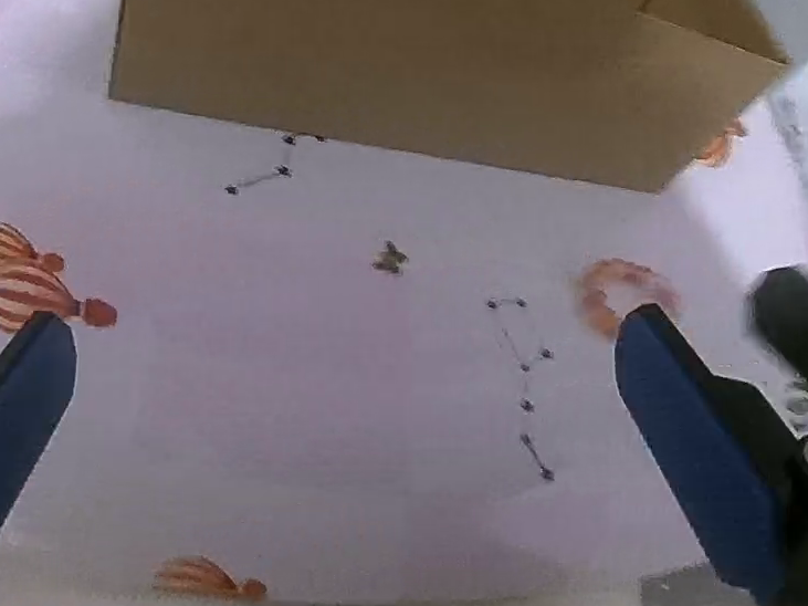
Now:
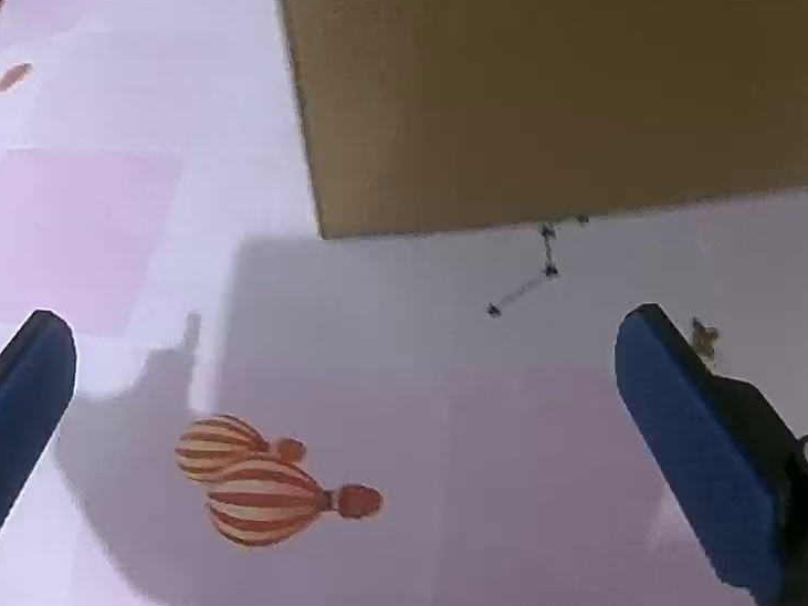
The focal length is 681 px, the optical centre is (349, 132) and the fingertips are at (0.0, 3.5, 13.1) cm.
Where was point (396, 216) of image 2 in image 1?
[173, 96]
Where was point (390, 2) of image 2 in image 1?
out of view
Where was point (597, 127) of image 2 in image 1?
[354, 71]
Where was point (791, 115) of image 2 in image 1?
[520, 111]
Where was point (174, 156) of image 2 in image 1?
out of view
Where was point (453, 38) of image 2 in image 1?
out of view
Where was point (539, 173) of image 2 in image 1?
[299, 95]
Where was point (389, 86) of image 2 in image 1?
out of view
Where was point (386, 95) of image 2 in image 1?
[197, 1]
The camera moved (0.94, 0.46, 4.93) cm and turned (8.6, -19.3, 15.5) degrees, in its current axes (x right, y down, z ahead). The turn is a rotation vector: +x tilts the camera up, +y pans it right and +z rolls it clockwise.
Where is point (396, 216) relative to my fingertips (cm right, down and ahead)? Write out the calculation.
Same point in image 1: (173, 96)
Lens distortion: too large to triangulate
Depth by eye ≈ 22.8 cm
Right of the camera = (x - centre x) · depth / focal length = (396 - 349) · 22.8 / 681 = 1.6 cm
Down from the camera = (y - centre y) · depth / focal length = (216 - 132) · 22.8 / 681 = 2.8 cm
From the fingertips = (right, down, depth) - fingertips = (1.6, 2.8, 22.8) - (0.0, 3.5, 13.1) = (1.6, -0.7, 9.7) cm
Between the fingers? no
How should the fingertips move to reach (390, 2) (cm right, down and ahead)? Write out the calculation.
Same point in image 1: out of view, so can't triangulate
Depth by eye ≈ 17.1 cm
Right of the camera = (x - centre x) · depth / focal length = (390 - 349) · 17.1 / 681 = 1.0 cm
Down from the camera = (y - centre y) · depth / focal length = (2 - 132) · 17.1 / 681 = -3.3 cm
From the fingertips = (right, down, depth) - fingertips = (1.0, -3.3, 17.1) - (0.0, 3.5, 13.1) = (1.0, -6.8, 4.0) cm
Between the fingers? no
